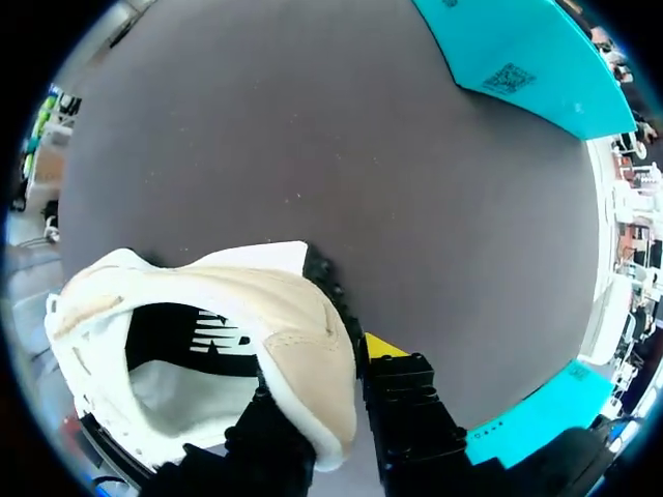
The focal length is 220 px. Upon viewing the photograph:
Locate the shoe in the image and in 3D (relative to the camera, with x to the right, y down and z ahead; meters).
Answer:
(207,300), at (-0.051, 0.017, 0.067)

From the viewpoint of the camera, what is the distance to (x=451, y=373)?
171 millimetres

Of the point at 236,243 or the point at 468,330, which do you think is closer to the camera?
the point at 236,243

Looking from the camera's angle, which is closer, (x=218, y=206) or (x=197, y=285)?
(x=197, y=285)

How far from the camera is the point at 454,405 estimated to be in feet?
0.588

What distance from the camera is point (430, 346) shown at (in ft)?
0.539

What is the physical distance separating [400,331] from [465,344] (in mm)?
72

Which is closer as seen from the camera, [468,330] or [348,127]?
[348,127]

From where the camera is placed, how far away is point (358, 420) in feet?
0.559

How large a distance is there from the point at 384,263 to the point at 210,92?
21.1cm

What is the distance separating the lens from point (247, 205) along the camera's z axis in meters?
0.140

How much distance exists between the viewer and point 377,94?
13.6 cm

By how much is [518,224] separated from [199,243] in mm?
276

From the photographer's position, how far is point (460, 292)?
0.160 metres

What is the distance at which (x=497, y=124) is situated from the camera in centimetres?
14.5

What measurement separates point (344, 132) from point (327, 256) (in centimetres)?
9.0

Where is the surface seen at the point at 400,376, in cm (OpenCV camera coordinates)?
(2.1, 4.8, 7.4)

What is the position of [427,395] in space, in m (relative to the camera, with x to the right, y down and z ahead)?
(0.029, 0.051, 0.063)
